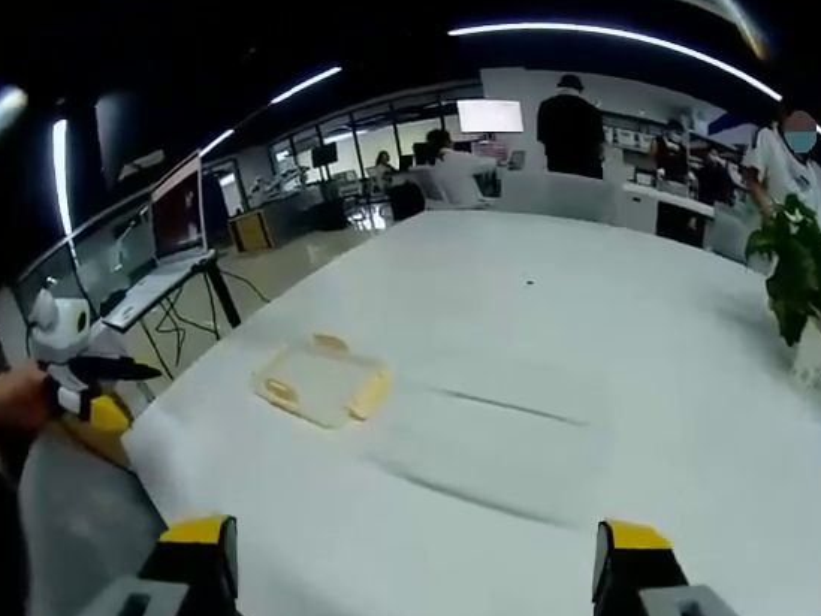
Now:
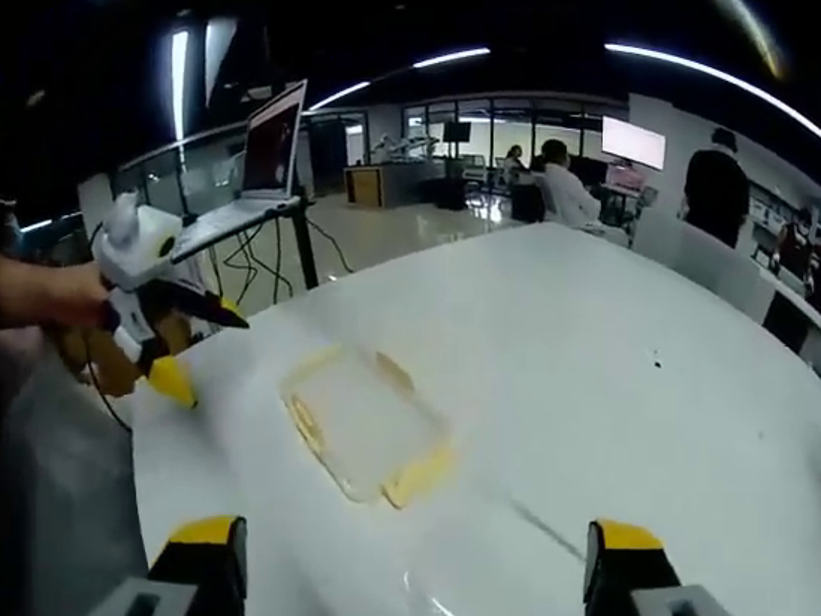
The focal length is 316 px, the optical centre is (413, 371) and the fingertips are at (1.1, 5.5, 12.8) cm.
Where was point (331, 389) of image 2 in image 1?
[291, 370]
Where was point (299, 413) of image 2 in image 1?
[274, 389]
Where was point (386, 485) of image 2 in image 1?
[351, 407]
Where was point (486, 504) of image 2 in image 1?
[425, 397]
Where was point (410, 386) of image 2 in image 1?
[345, 348]
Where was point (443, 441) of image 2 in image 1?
[381, 370]
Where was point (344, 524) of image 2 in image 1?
[325, 445]
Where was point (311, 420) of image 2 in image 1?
[286, 388]
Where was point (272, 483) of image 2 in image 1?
[267, 445]
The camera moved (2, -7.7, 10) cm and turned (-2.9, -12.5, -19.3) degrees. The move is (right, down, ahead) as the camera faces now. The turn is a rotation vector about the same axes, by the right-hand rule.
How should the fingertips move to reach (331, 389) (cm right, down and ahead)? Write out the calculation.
In image 1: (291, 370)
Lens distortion: small
Without the rotation = (291, 370) rotated by (2.9, 12.5, 19.3) degrees = (373, 328)
Disparity in y = 328 − 389 = -61 px
Pixels from centre = 328 − 371 = -43 px
Depth = (focal length × move down − pixels from centre × move ahead) / disparity = (316 × (-7.7) − (-43) × 10) / (-61) = (-2433.2 − (-430)) / (-61) = -2003.2 / (-61) = 32.8 cm
Right of the camera ≈ -8.7 cm
Down from the camera ≈ 1.9 cm
Offset = (right, down, depth) − fingertips = (-8.7, 1.9, 32.8) − (1.1, 5.5, 12.8) = (-9.8, -3.6, 20.0) cm
Between the fingers? no
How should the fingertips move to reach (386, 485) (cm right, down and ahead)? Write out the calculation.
In image 1: (351, 407)
Lens distortion: small
Without the rotation = (351, 407) rotated by (2.9, 12.5, 19.3) degrees = (414, 380)
Disparity in y = 380 − 485 = -105 px
Pixels from centre = 380 − 371 = 9 px
Depth = (focal length × move down − pixels from centre × move ahead) / disparity = (316 × (-7.7) − 9 × 10) / (-105) = (-2433.2 − 90) / (-105) = -2523.2 / (-105) = 24.0 cm
Right of the camera ≈ -2.2 cm
Down from the camera ≈ 9.1 cm
Offset = (right, down, depth) − fingertips = (-2.2, 9.1, 24.0) − (1.1, 5.5, 12.8) = (-3.3, 3.6, 11.2) cm
Between the fingers? no
